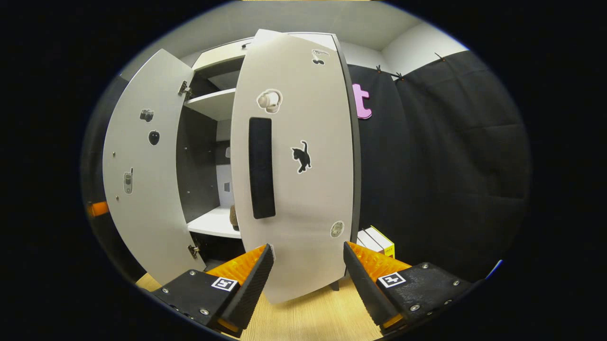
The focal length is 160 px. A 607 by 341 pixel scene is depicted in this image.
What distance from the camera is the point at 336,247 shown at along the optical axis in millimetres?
341

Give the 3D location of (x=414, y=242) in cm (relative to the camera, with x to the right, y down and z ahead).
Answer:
(81.7, 57.9, 79.6)

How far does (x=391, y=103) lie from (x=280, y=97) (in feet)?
3.420

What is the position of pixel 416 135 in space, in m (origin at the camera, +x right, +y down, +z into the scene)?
(0.815, -0.318, 0.854)

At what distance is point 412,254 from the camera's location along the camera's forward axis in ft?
2.551

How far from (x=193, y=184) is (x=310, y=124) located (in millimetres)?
477

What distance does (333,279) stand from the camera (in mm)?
354

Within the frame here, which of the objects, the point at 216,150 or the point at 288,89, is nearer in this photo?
the point at 288,89

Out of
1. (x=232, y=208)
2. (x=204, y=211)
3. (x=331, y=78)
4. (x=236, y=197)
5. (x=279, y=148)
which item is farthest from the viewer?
(x=204, y=211)

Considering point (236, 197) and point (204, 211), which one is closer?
point (236, 197)

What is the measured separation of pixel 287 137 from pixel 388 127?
2.931 feet

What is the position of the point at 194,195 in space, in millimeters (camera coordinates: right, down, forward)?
(-406, 91, 450)

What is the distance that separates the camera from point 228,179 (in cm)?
64.3

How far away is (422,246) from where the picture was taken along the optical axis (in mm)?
721

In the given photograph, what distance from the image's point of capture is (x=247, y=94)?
0.207 metres

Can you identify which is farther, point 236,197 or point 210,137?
point 210,137

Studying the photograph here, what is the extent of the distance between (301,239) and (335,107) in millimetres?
334

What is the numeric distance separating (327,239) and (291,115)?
1.027ft

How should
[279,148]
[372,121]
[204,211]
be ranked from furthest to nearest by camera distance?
1. [372,121]
2. [204,211]
3. [279,148]

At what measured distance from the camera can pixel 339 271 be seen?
0.361m

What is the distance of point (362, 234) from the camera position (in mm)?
493

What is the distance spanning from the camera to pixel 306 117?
27.3 cm

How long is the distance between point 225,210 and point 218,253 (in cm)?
21.6
